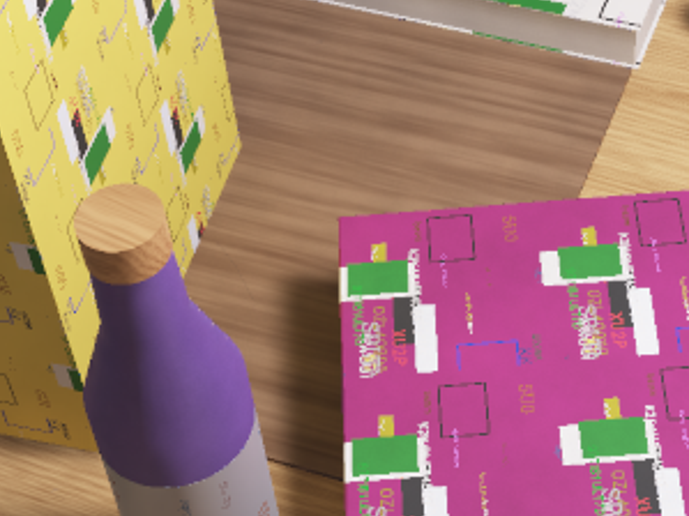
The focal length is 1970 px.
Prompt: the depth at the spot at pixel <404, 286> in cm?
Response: Approximately 84.8 cm.

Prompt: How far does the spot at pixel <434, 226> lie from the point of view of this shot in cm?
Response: Approximately 86.8 cm.

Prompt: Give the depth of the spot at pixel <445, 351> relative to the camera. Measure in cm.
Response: Approximately 82.3 cm.

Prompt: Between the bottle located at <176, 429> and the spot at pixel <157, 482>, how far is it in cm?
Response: Approximately 3.0 cm.

